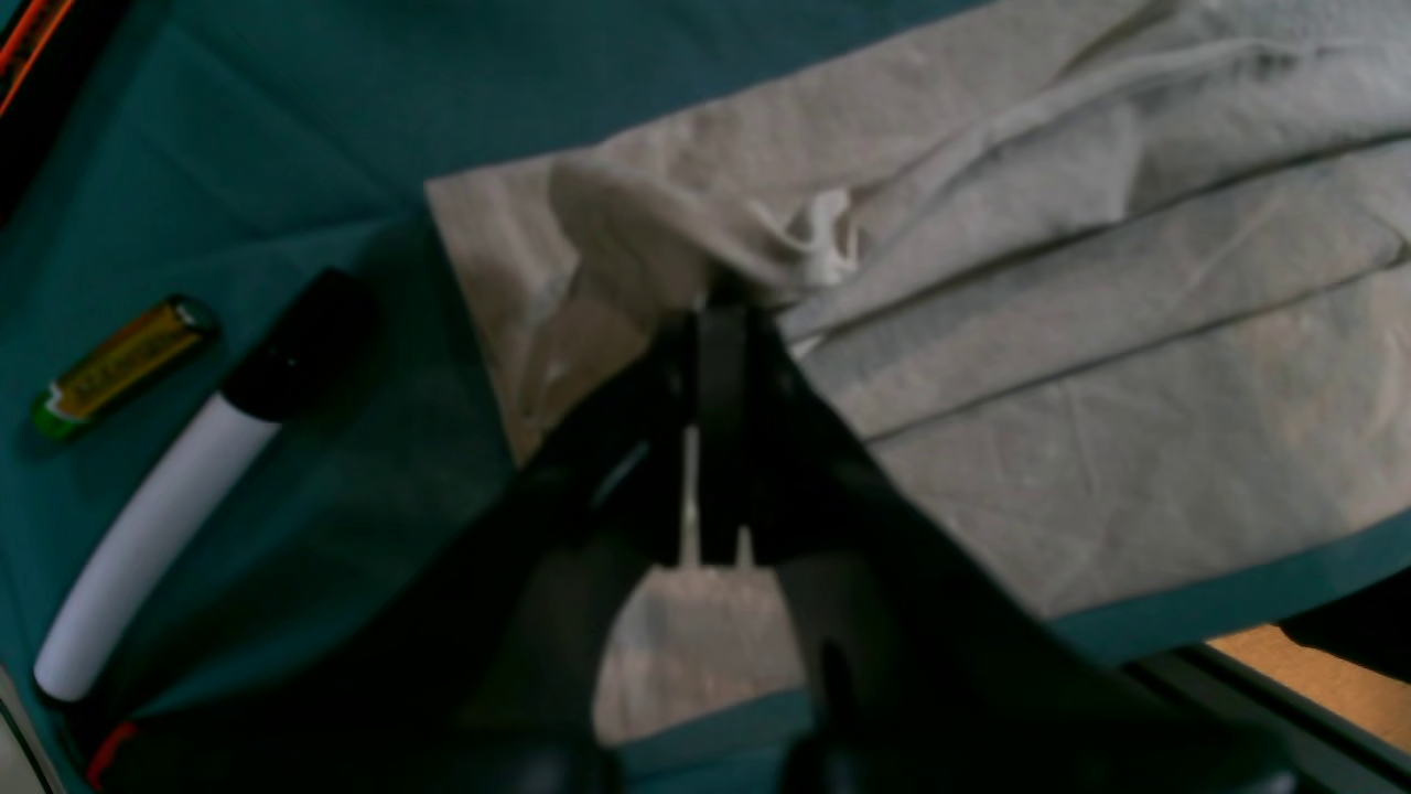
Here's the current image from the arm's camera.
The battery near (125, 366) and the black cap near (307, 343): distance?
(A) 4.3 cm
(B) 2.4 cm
A
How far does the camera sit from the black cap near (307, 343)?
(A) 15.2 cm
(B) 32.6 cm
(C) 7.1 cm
A
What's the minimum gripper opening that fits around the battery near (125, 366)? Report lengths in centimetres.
1.4 cm
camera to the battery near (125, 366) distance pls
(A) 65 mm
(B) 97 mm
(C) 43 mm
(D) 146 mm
D
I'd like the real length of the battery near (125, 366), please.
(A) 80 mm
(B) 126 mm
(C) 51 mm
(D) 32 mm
C
